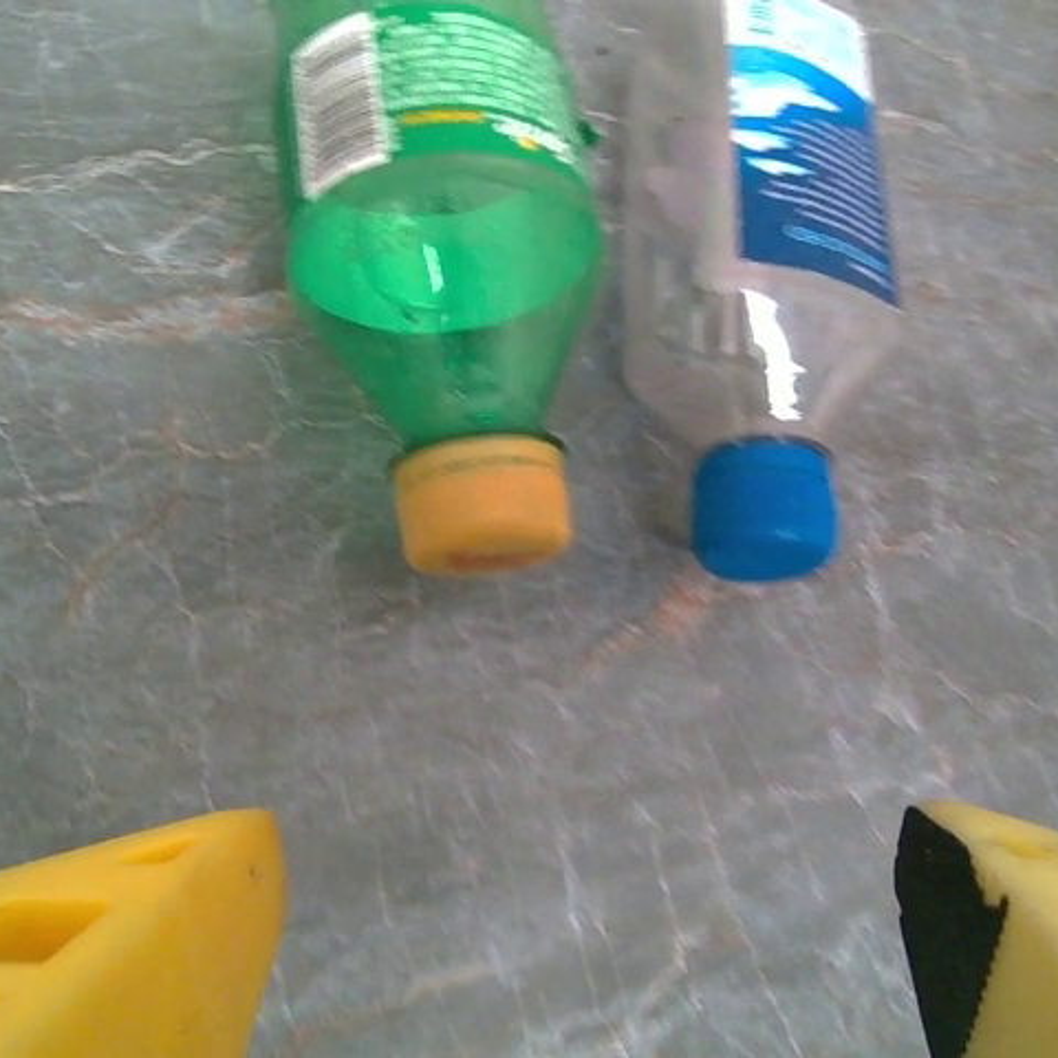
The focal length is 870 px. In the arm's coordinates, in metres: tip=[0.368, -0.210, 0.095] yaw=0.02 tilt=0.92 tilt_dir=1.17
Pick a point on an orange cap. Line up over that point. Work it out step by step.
Orange cap: pixel (481, 501)
Where the gripper would land: (388, 855)
Error right in the image ≈ 0.001 m
Error up in the image ≈ 0.056 m
Image right, in the arm's axes = (cos(yaw), sin(yaw)) = (cos(0.02), sin(0.02)) = (1.000, 0.020)
Image up, in the arm's axes = (-sin(yaw), cos(yaw)) = (-0.020, 1.000)
Move = error right × image right + error up × image up = 0.001 × (1.000, 0.020) + 0.056 × (-0.020, 1.000) = (0.000, 0.056) m
Goal = tip + move = (0.368, -0.210) + (0.000, 0.056) = (0.368, -0.154) m
Distance to move = √(0.000² + 0.056²) = 0.056 m
Lined up before the move (within 0.02 m)? 0.056 ≥ 0.02, so no
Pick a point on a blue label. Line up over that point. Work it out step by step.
Blue label: pixel (799, 71)
Where the gripper would land: (388, 855)
Error right in the image ≈ 0.067 m
Error up in the image ≈ 0.166 m
Image right, in the arm's axes = (cos(yaw), sin(yaw)) = (cos(0.02), sin(0.02)) = (1.000, 0.020)
Image up, in the arm's axes = (-sin(yaw), cos(yaw)) = (-0.020, 1.000)
Move = error right × image right + error up × image up = 0.067 × (1.000, 0.020) + 0.166 × (-0.020, 1.000) = (0.064, 0.167) m
Goal = tip + move = (0.368, -0.210) + (0.064, 0.167) = (0.432, -0.043) m
Distance to move = √(0.064² + 0.167²) = 0.179 m
Lined up before the move (within 0.02 m)? 0.179 ≥ 0.02, so no
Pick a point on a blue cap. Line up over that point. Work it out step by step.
Blue cap: pixel (765, 501)
Where the gripper would land: (388, 855)
Error right in the image ≈ 0.060 m
Error up in the image ≈ 0.065 m
Image right, in the arm's axes = (cos(yaw), sin(yaw)) = (cos(0.02), sin(0.02)) = (1.000, 0.020)
Image up, in the arm's axes = (-sin(yaw), cos(yaw)) = (-0.020, 1.000)
Move = error right × image right + error up × image up = 0.060 × (1.000, 0.020) + 0.065 × (-0.020, 1.000) = (0.059, 0.066) m
Goal = tip + move = (0.368, -0.210) + (0.059, 0.066) = (0.427, -0.144) m
Distance to move = √(0.059² + 0.066²) = 0.089 m
Lined up before the move (within 0.02 m)? 0.089 ≥ 0.02, so no
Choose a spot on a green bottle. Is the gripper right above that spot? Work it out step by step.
Green bottle: pixel (446, 241)
Where the gripper would land: (388, 855)
Error right in the image ≈ -0.010 m (measured parallel to the ground, though from here the point appears right of the landing spot)
Error up in the image ≈ 0.097 m
Image right, in the arm's axes = (cos(yaw), sin(yaw)) = (cos(0.02), sin(0.02)) = (1.000, 0.020)
Image up, in the arm's axes = (-sin(yaw), cos(yaw)) = (-0.020, 1.000)
Move = error right × image right + error up × image up = -0.010 × (1.000, 0.020) + 0.097 × (-0.020, 1.000) = (-0.012, 0.097) m
Goal = tip + move = (0.368, -0.210) + (-0.012, 0.097) = (0.356, -0.113) m
Distance to move = √((-0.012)² + 0.097²) = 0.098 m
Lined up (within 0.02 m)? 0.098 ≥ 0.02, so no
